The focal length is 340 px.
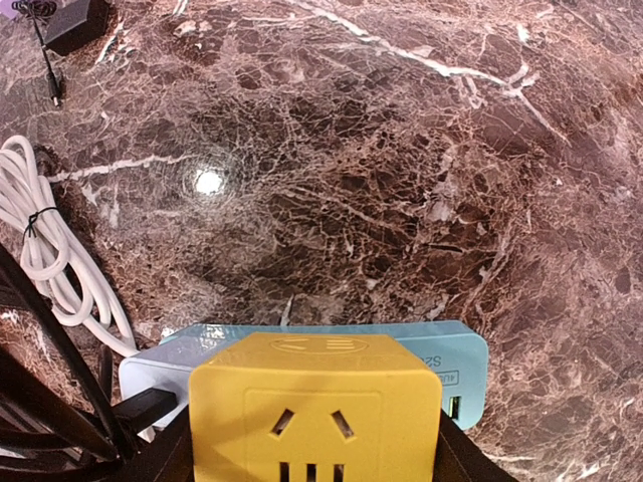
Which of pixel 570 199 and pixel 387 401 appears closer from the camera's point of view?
pixel 387 401

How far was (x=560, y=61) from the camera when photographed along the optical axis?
16.2 cm

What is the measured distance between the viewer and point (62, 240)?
0.597ft

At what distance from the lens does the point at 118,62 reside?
0.200 m

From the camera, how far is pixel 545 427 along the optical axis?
15.6 cm

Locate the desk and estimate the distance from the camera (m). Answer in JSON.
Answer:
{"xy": [402, 151], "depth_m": 0.174}

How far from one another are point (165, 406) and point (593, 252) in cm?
22.8

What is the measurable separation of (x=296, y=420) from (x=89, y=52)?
0.950 ft

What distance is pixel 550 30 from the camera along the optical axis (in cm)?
16.3

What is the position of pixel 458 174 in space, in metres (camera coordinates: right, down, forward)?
(0.078, -0.036, 0.169)

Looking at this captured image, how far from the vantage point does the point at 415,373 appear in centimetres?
7.1

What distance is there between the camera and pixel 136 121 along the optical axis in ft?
0.639

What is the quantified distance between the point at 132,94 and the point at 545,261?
0.906 ft

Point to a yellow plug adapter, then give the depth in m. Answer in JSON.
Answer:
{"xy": [316, 397], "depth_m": 0.071}

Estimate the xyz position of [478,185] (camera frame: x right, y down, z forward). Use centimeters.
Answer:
(8.9, -3.0, 16.8)

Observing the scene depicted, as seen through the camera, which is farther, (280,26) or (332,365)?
(280,26)

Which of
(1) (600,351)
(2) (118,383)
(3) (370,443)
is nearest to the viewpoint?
(3) (370,443)

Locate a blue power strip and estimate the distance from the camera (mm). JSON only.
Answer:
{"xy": [452, 351], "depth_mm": 118}

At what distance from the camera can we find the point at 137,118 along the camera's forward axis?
0.195 m

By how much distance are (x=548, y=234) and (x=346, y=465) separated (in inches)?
6.48
